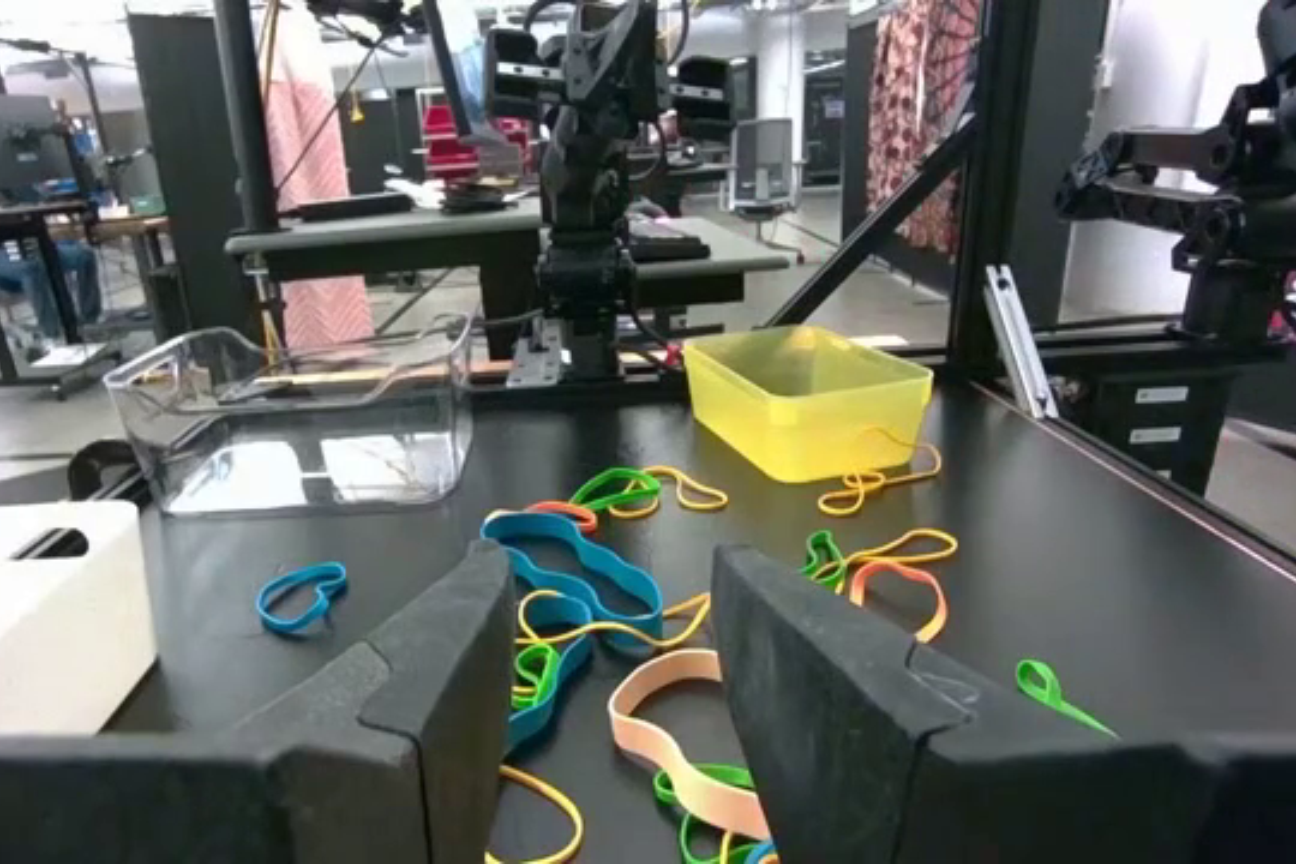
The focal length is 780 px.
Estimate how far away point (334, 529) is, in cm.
53.5
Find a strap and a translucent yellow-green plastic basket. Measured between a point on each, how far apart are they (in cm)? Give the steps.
Strap: pixel (327, 574), depth ≈ 47.3 cm
Translucent yellow-green plastic basket: pixel (786, 416), depth ≈ 52.2 cm
Difference across the image ≈ 31.0 cm
Depth difference = 52.2 - 47.3 = 4.9 cm
Straight-line distance = √(difference across the image² + depth difference²) = √(31.0² + 4.9²) = 31.4 cm
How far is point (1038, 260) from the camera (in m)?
3.263
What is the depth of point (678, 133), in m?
0.577
